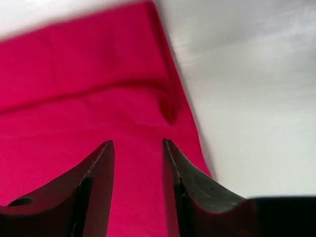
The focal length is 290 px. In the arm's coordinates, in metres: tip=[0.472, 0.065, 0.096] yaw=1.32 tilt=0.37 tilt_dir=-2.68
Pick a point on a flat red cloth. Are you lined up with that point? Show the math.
Flat red cloth: pixel (45, 106)
Spot straight below the gripper: (160, 89)
Offset right in the picture ~ -0.093 m
Offset up in the picture ~ -0.026 m
Picture right, in the arm's axes = (cos(yaw), sin(yaw)) = (cos(1.32), sin(1.32)) = (0.248, 0.969)
Picture up, in the arm's axes = (-sin(yaw), cos(yaw)) = (-0.969, 0.248)
Move = offset right * picture right + offset up * picture up = -0.093 * (0.248, 0.969) + (-0.026) * (-0.969, 0.248) = (0.002, -0.097) m
New position = tip + move = (0.472, 0.065) + (0.002, -0.097) = (0.474, -0.032) m
Distance to move = sqrt(0.002**2 + (-0.097)**2) = 0.097 m
Lined up (within 0.02 m)? 0.097 >= 0.02, so no
